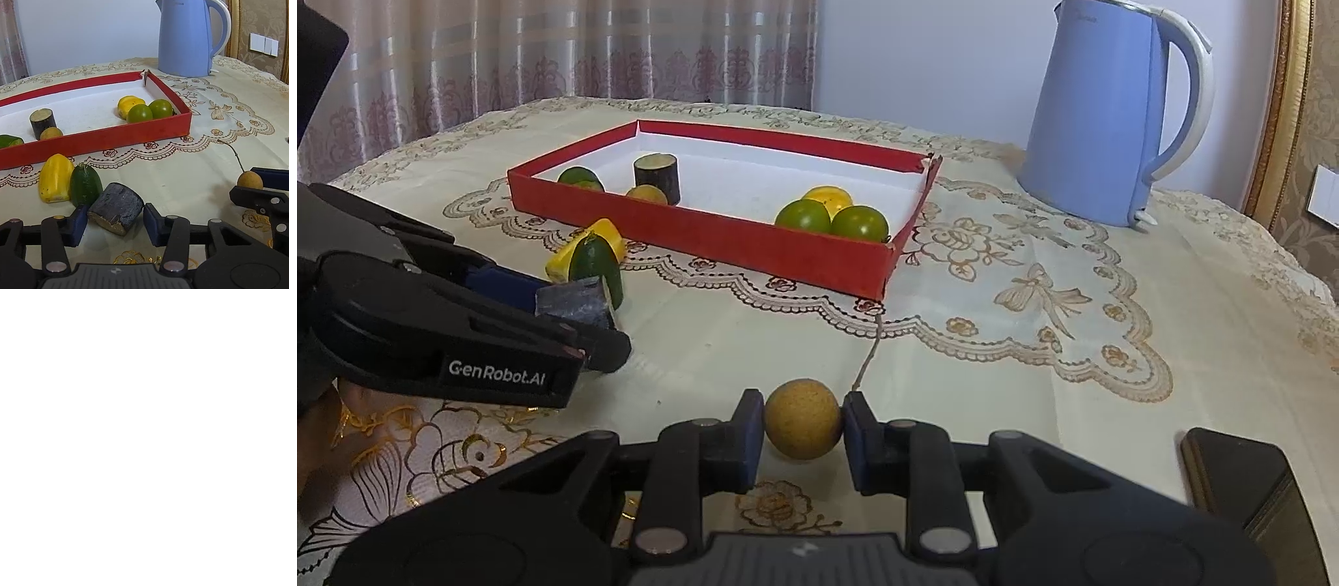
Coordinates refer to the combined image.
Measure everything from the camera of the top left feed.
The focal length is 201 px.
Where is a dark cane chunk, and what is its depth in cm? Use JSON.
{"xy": [116, 212], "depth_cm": 13.7}
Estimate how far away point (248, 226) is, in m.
0.143
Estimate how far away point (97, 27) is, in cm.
98.1
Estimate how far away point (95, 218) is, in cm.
14.6
